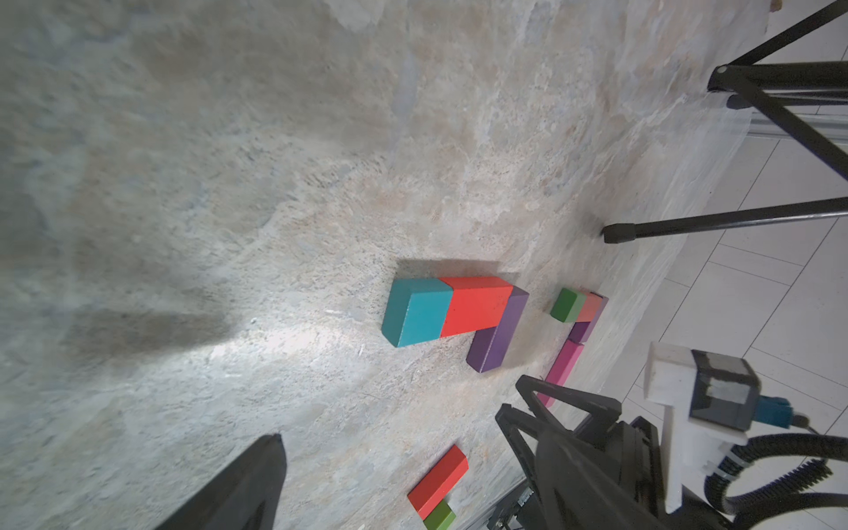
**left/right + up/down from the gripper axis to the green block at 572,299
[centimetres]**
15.4cm to the right and 5.7cm down

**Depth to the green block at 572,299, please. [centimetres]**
28.4cm

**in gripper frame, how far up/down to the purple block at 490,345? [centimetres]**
4.5cm down

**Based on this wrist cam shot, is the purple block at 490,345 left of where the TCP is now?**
No

